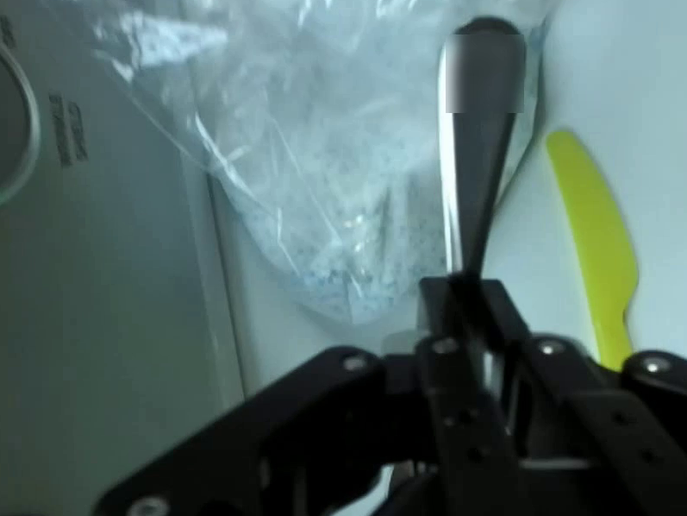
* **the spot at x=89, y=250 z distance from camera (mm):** 238
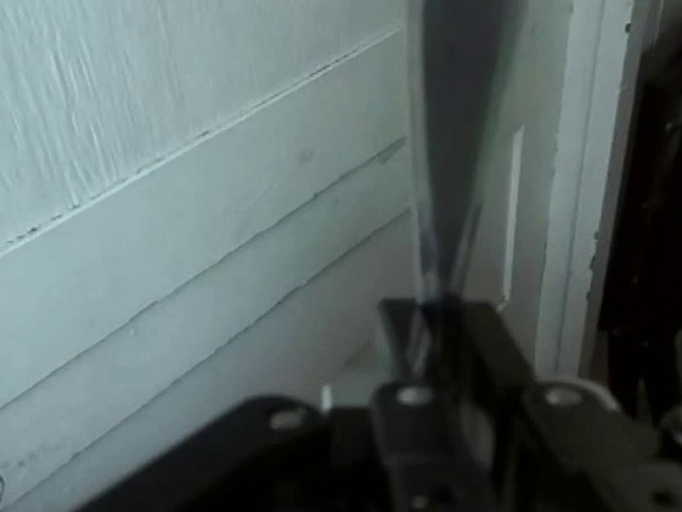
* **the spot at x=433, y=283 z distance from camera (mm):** 173
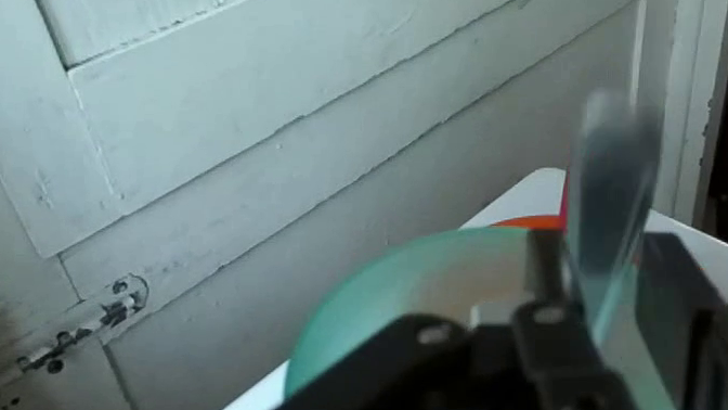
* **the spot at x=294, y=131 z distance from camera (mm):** 593
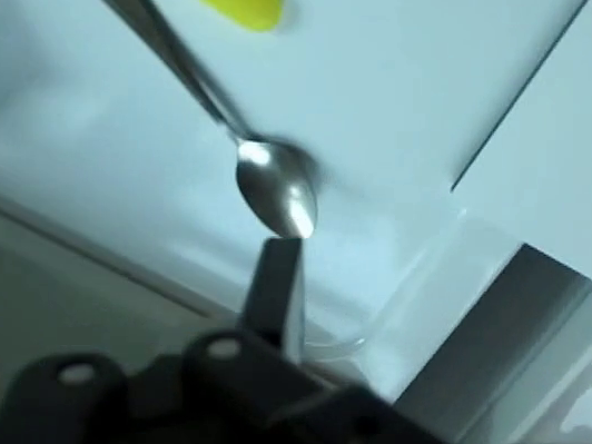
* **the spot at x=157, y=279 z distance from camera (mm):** 459
